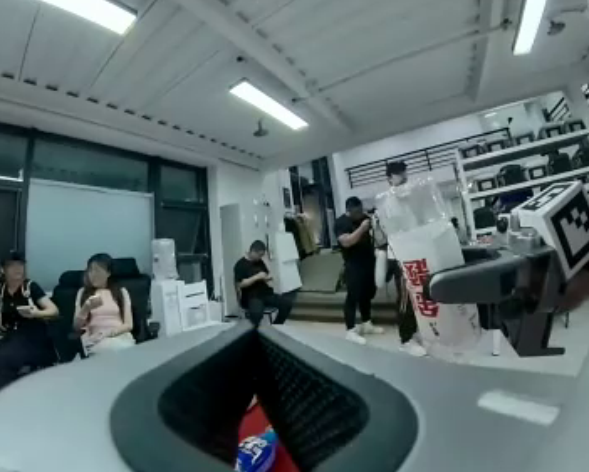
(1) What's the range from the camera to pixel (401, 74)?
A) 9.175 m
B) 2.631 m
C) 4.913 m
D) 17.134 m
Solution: B) 2.631 m
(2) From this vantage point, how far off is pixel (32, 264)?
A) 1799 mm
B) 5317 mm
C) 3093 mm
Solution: A) 1799 mm
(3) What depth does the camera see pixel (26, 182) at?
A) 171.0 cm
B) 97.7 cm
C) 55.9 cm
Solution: A) 171.0 cm
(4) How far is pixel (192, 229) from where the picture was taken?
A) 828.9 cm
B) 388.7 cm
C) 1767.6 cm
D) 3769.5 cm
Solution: B) 388.7 cm
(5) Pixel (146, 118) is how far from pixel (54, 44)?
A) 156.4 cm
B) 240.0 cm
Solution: A) 156.4 cm
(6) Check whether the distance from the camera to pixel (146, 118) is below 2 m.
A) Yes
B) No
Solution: B) No
